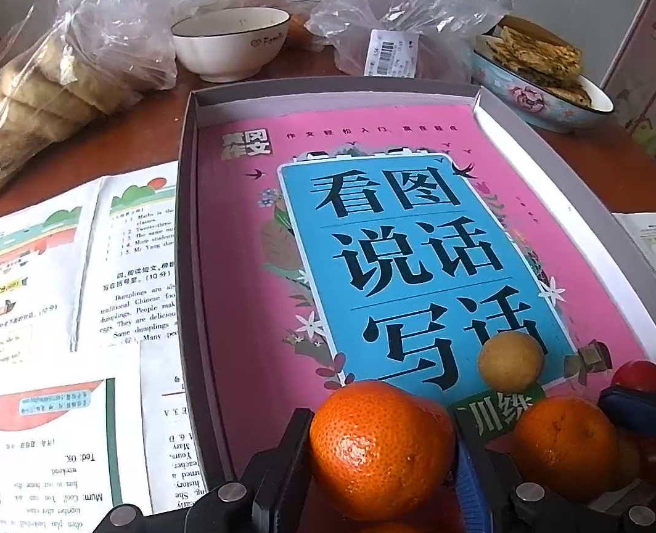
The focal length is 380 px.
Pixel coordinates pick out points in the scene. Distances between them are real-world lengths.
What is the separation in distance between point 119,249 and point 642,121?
224.8 centimetres

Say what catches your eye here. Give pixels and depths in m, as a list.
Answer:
- mandarin (380,447): 0.086 m

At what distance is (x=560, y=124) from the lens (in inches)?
12.25

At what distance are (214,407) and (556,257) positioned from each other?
195 mm

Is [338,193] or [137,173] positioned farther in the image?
[137,173]

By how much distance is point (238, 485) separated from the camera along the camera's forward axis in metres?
0.077

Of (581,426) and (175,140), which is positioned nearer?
(581,426)

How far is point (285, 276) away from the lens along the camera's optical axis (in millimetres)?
171

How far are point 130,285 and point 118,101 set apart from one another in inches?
8.22

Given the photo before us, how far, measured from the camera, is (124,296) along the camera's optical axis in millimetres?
172

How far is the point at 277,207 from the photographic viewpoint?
0.657ft

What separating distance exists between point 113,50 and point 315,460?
333 mm

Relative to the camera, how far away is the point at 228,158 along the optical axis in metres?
0.226

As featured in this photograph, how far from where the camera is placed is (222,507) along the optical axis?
0.069 meters

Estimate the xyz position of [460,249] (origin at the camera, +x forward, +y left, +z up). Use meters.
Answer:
(0.189, -0.068, 0.010)

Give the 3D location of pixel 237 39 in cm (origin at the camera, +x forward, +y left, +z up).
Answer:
(27.6, 8.3, 19.3)

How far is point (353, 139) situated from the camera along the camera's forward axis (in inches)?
9.80

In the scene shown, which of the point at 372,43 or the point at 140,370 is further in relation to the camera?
the point at 372,43
